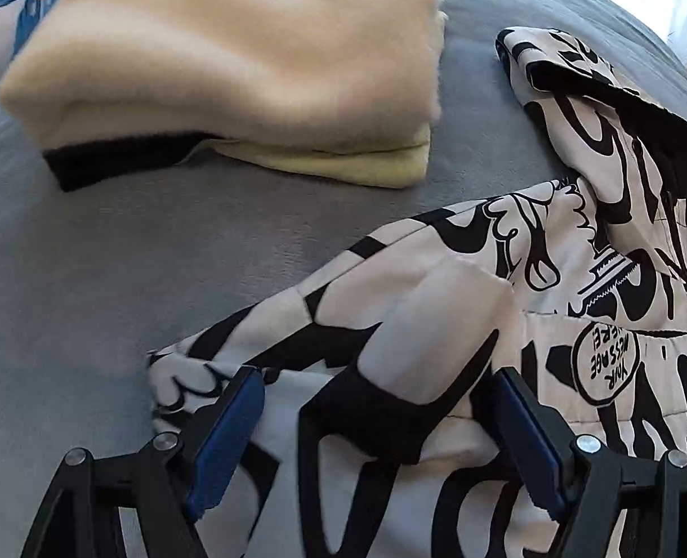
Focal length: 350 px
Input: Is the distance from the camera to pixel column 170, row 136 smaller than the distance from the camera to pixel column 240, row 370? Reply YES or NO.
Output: NO
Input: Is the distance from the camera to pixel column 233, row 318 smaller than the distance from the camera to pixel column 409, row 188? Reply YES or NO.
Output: YES
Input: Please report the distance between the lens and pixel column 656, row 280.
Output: Roughly 151 millimeters
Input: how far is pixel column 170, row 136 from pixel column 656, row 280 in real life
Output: Roughly 305 millimeters
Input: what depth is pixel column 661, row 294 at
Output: Roughly 147 millimeters
